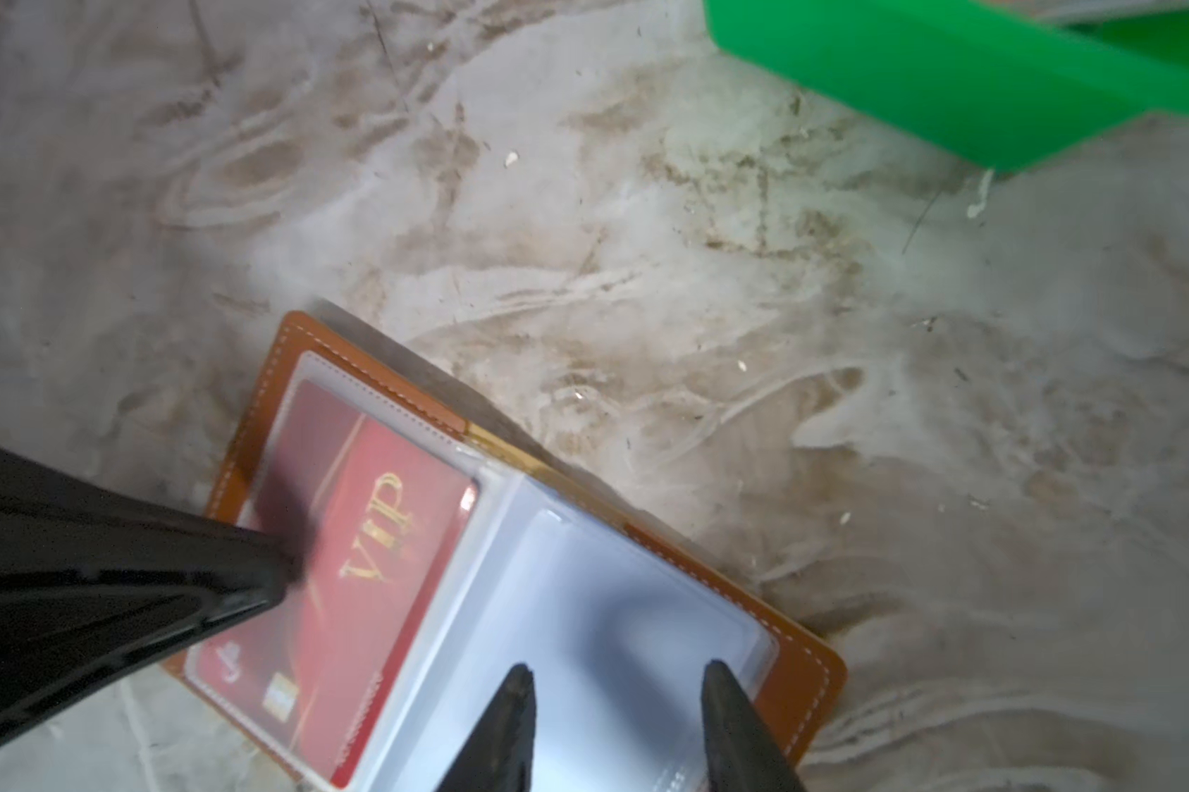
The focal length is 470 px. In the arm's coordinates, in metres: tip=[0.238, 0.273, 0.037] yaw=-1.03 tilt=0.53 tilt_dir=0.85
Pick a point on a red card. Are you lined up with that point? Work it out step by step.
Red card: pixel (359, 497)
Where the gripper would land: (634, 654)
Error right in the picture ≈ -0.069 m
Error up in the picture ≈ 0.032 m
Picture right, in the arm's axes = (cos(yaw), sin(yaw)) = (cos(-1.03), sin(-1.03)) = (0.515, -0.857)
Picture up, in the arm's axes = (-sin(yaw), cos(yaw)) = (0.857, 0.515)
Move = error right · picture right + error up · picture up = -0.069 · (0.515, -0.857) + 0.032 · (0.857, 0.515) = (-0.008, 0.076) m
Target = tip + move = (0.238, 0.273) + (-0.008, 0.076) = (0.230, 0.349) m
Distance to move = √((-0.008)² + 0.076²) = 0.076 m
Lined up (within 0.02 m)? 0.076 ≥ 0.02, so no
